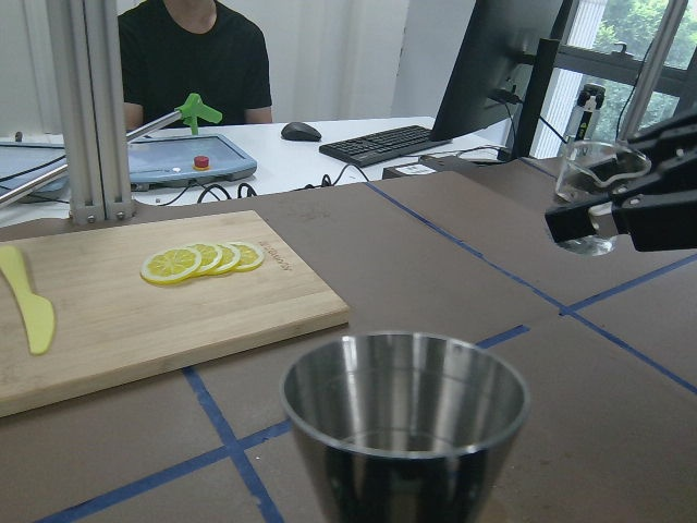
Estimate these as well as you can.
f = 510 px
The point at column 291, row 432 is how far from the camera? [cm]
37.0 centimeters, roughly.
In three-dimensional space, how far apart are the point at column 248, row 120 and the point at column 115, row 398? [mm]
Straight line: 1258 millimeters.
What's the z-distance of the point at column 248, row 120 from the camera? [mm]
Approximately 1511 millimeters.
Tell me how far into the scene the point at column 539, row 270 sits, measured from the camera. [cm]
Estimated at 64.1 centimeters.
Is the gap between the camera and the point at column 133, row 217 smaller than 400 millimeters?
no
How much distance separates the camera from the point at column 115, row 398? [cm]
About 37.7 centimeters from the camera.
